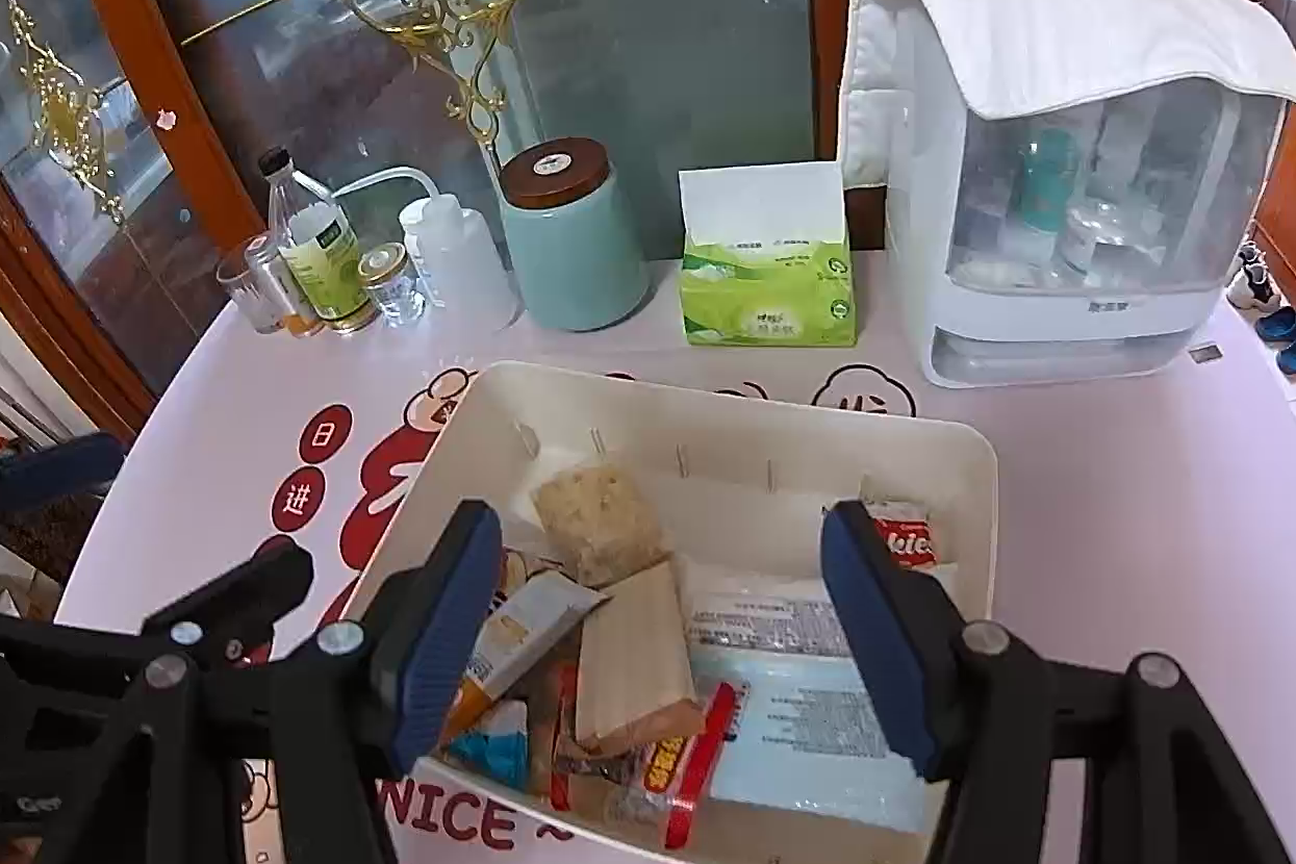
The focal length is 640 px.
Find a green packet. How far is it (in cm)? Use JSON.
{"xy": [788, 293], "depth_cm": 43.8}
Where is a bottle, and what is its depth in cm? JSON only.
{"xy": [313, 236], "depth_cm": 50.4}
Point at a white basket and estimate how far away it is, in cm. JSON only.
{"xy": [736, 476], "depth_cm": 39.1}
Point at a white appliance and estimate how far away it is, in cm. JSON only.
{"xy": [1146, 143], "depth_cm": 27.2}
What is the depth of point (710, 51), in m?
0.463
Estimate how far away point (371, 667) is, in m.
0.071
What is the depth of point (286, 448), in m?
0.480
